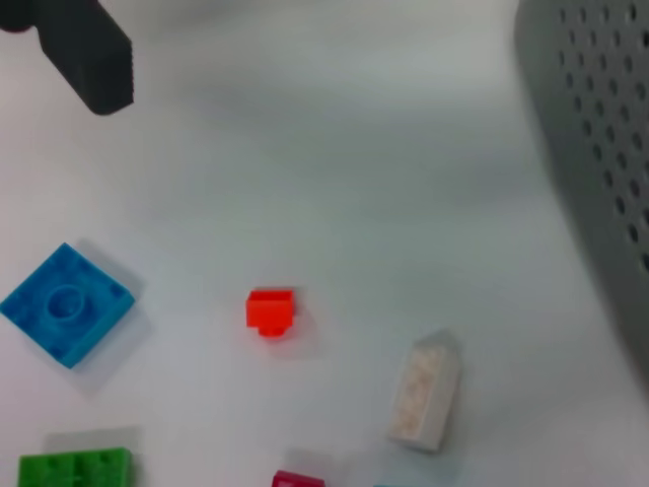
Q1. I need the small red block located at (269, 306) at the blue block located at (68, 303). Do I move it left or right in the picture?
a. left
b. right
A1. a

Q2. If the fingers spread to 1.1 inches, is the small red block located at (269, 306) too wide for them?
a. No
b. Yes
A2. a

